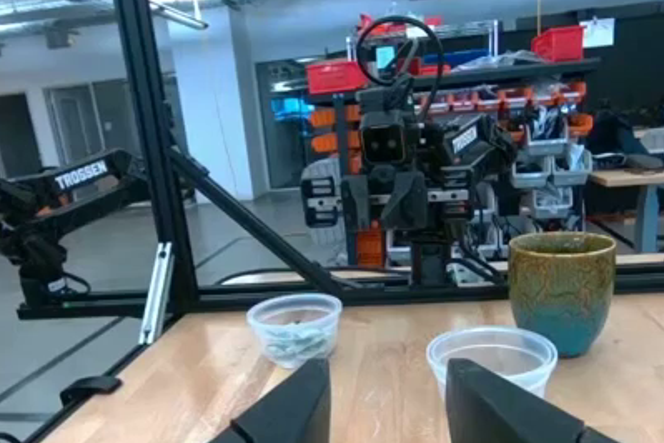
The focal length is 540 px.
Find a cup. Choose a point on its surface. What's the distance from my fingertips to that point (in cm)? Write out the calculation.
Where the fingertips would meet: pixel (386, 379), depth ≈ 10.9 cm
Cup: pixel (561, 262), depth ≈ 48.7 cm
Forward = object depth − fingertip depth = 48.7 − 10.9 = 37.8 cm
Right of the fingertips ≈ 19.6 cm
Down from the fingertips ≈ -4.2 cm
Distance = √(forward² + right² + down²) = √(37.8² + 19.6² + (-4.2)²) = 42.8 cm
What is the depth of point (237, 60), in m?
5.384
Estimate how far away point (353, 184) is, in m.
0.554
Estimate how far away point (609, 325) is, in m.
0.603
